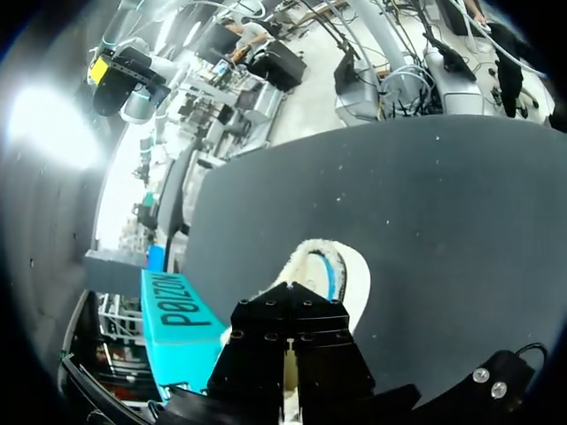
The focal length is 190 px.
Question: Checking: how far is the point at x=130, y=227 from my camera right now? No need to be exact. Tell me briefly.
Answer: That's 372 centimetres.

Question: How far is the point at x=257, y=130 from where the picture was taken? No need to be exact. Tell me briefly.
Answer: 186 centimetres.

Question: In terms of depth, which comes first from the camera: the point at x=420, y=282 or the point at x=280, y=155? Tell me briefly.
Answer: Looks like the point at x=420, y=282.

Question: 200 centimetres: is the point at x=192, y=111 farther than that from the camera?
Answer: Yes.

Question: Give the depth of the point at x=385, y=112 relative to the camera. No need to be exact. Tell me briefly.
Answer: Around 74 centimetres.

